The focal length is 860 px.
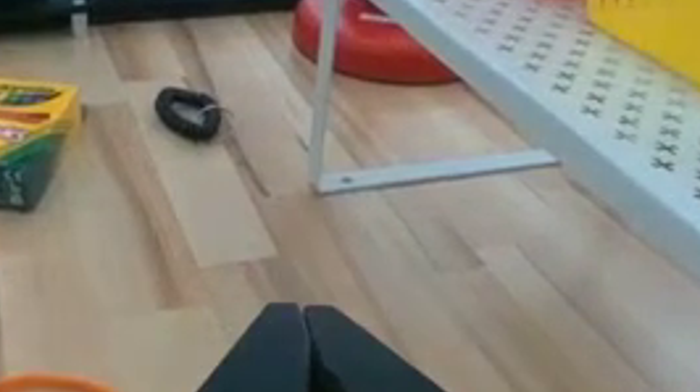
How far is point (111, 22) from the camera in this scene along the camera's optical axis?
0.647m

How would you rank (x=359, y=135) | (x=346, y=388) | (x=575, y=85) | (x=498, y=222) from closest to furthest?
(x=346, y=388)
(x=575, y=85)
(x=498, y=222)
(x=359, y=135)

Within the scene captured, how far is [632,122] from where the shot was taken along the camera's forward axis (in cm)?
26.8

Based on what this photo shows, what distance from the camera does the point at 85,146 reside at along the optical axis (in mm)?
486

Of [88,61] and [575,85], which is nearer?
[575,85]

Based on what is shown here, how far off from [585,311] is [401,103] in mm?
216

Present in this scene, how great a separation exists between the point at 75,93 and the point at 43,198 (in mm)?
76

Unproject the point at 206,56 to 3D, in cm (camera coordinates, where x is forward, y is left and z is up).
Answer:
(60.8, 10.5, 10.1)

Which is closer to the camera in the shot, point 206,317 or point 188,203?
point 206,317

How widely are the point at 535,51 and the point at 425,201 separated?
0.593ft

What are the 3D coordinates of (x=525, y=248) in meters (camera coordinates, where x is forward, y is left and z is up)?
(0.450, -0.087, -0.027)

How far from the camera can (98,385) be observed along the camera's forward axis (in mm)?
330

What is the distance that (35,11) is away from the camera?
59.8 cm

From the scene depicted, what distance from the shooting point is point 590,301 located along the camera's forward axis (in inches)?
16.55

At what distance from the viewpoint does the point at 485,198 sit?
1.602 ft

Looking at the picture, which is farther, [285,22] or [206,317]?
[285,22]

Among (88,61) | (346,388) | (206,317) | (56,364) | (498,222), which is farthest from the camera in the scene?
(88,61)

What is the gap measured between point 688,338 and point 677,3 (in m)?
0.176

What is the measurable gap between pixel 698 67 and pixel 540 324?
0.150 metres

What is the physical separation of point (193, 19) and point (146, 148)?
0.211 m

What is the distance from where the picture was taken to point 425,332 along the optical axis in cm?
38.5

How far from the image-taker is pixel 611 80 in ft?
0.963

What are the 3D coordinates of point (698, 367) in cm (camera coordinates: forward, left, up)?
(39.0, -14.8, -7.4)
